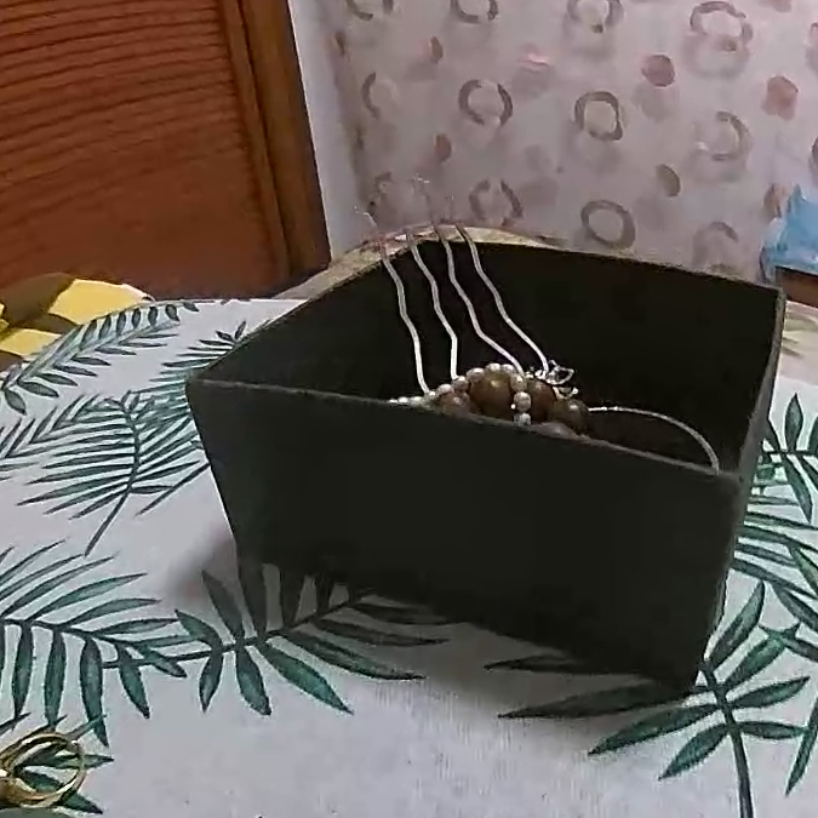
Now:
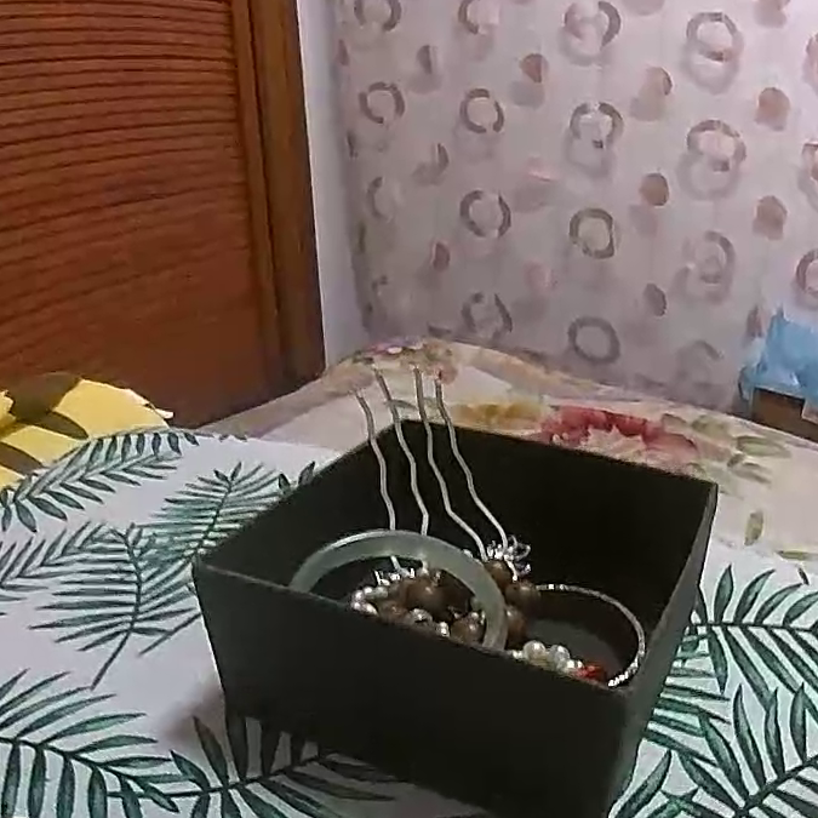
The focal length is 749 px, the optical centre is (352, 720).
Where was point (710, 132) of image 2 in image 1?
[713, 13]
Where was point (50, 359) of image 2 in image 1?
[41, 270]
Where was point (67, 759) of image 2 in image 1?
[57, 632]
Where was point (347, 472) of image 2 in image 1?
[361, 292]
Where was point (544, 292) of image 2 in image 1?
[552, 177]
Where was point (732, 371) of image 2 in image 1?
[752, 251]
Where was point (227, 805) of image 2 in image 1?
[243, 663]
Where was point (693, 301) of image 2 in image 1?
[707, 181]
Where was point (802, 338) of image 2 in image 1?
out of view
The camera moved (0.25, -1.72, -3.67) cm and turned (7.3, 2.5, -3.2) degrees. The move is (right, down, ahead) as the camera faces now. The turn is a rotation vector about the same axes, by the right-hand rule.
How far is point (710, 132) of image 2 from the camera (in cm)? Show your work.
Same point in image 1: (713, 13)
Lens distortion: too large to triangulate
Depth by eye ≈ 127.5 cm
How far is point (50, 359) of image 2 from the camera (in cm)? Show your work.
Same point in image 1: (41, 270)
Lens distortion: too large to triangulate
Depth by eye ≈ 90.7 cm
